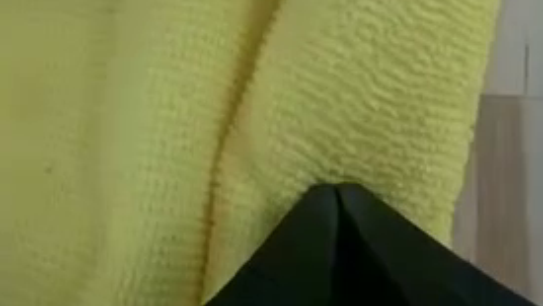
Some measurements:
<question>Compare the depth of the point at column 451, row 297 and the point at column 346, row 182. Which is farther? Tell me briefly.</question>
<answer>The point at column 346, row 182 is more distant.</answer>
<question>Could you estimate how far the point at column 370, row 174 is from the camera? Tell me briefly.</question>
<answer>Maybe 10.4 centimetres.</answer>
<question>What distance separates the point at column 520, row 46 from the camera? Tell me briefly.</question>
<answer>12.0 centimetres from the camera.</answer>
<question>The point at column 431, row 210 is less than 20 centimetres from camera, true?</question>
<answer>yes</answer>
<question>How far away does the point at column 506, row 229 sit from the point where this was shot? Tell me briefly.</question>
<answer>11.7 centimetres.</answer>
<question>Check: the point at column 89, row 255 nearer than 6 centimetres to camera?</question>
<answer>no</answer>
